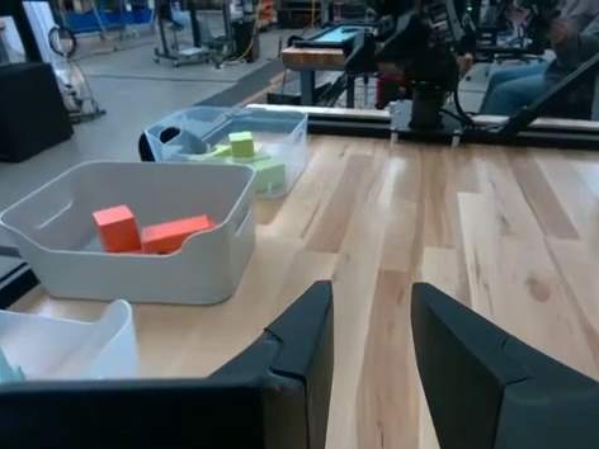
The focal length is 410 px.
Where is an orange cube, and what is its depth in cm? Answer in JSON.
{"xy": [117, 226], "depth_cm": 36.4}
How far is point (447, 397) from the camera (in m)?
0.08
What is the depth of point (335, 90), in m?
2.40
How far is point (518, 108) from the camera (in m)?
0.70
